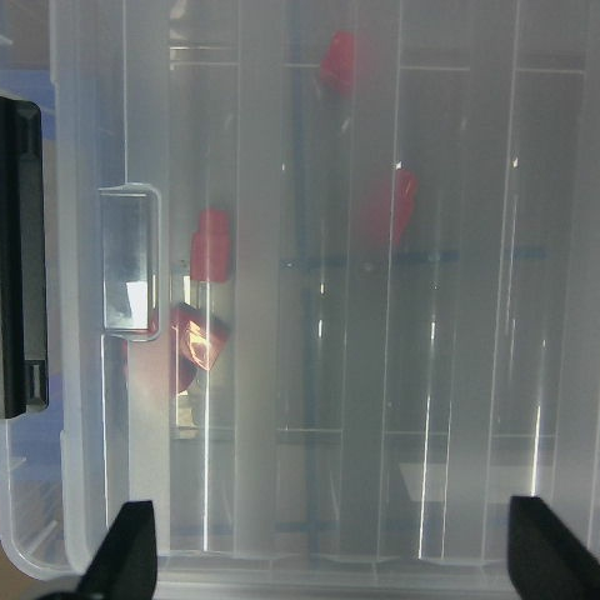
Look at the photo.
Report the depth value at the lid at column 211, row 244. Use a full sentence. The scene depth at the lid at column 211, row 244 is 12 inches.
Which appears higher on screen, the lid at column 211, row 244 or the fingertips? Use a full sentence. In the photo, the lid at column 211, row 244 appears higher than the fingertips.
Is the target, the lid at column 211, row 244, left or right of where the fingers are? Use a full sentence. For alignment with the lid at column 211, row 244, the direction of travel is left.
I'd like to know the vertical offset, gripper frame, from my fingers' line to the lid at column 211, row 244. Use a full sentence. Relative to where the jaws point in the wrist view, the lid at column 211, row 244 is 3 inches up.
